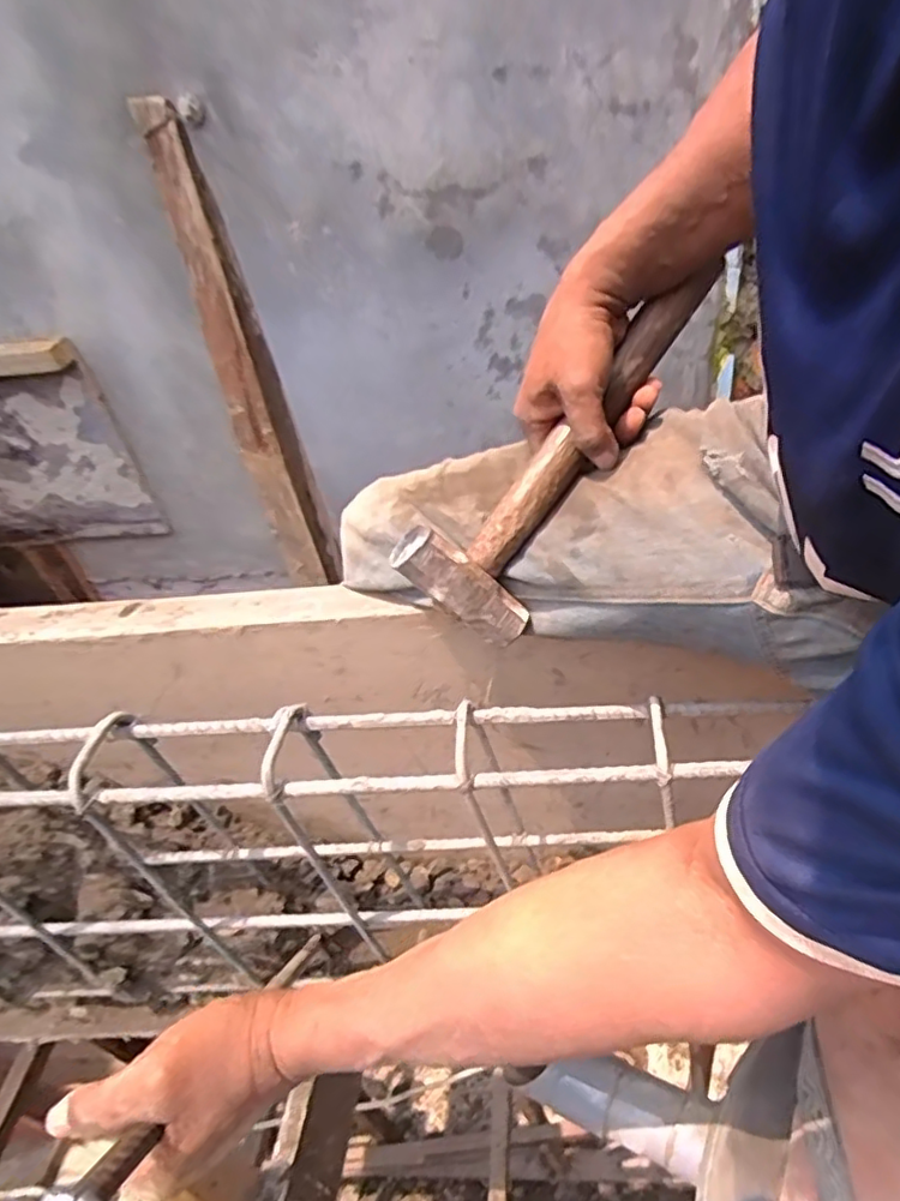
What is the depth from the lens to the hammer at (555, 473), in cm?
48.5
